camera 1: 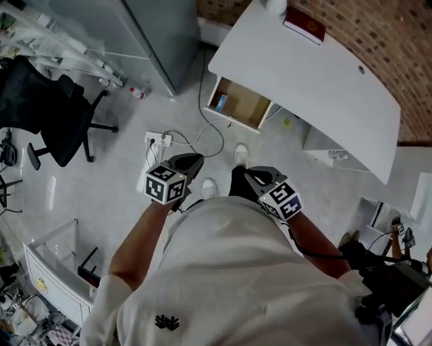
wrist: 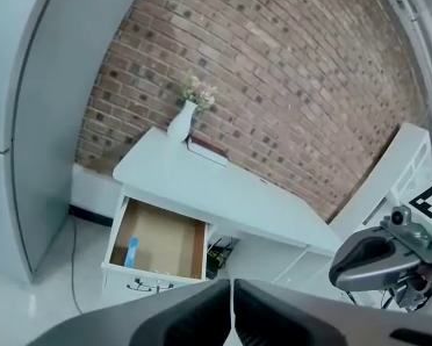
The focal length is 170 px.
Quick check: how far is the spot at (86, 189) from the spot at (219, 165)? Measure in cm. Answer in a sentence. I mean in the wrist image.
distance from the spot at (86, 189) to the spot at (219, 165) is roughly 87.7 cm
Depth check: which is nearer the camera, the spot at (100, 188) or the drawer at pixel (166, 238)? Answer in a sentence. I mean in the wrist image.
The spot at (100, 188) and the drawer at pixel (166, 238) differ in depth, and the closer of them is the drawer at pixel (166, 238).
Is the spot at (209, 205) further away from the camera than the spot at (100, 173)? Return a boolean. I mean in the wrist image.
false
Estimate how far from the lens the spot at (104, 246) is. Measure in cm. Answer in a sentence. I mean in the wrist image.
The image puts the spot at (104, 246) at a depth of 99.5 cm.
